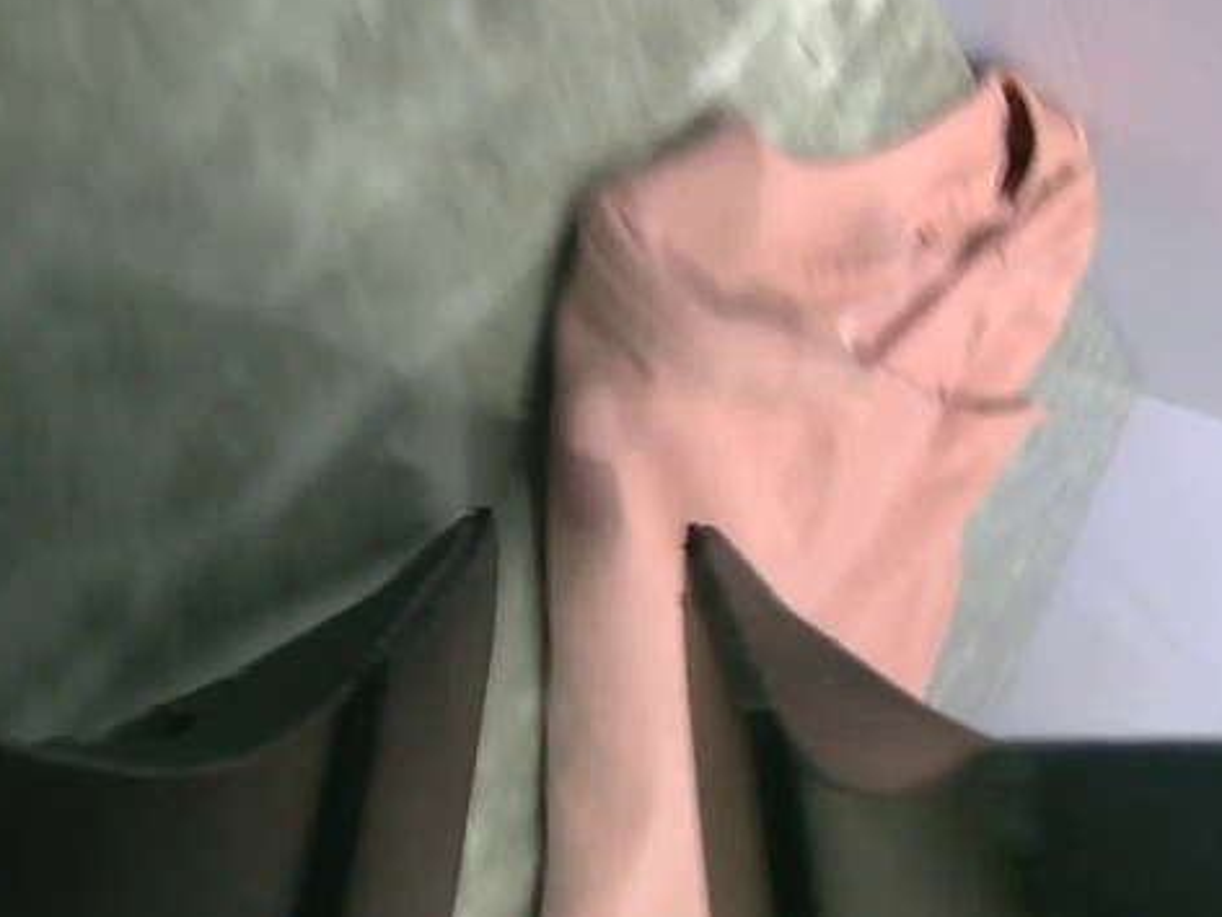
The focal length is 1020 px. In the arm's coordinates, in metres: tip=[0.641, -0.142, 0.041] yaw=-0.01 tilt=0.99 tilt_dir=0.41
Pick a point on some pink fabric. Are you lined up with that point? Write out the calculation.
Pink fabric: pixel (801, 348)
Going straight down, the gripper lands at: (496, 499)
Offset right in the picture ≈ 0.058 m
Offset up in the picture ≈ 0.010 m
Picture right, in the arm's axes = (cos(yaw), sin(yaw)) = (cos(-0.01), sin(-0.01)) = (1.000, -0.010)
Picture up, in the arm's axes = (-sin(yaw), cos(yaw)) = (0.010, 1.000)
Move = offset right × picture right + offset up × picture up = 0.058 × (1.000, -0.010) + 0.010 × (0.010, 1.000) = (0.058, 0.009) m
Target = tip + move = (0.641, -0.142) + (0.058, 0.009) = (0.699, -0.133) m
Distance to move = √(0.058² + 0.009²) = 0.059 m
Lined up (within 0.02 m)? 0.059 ≥ 0.02, so no
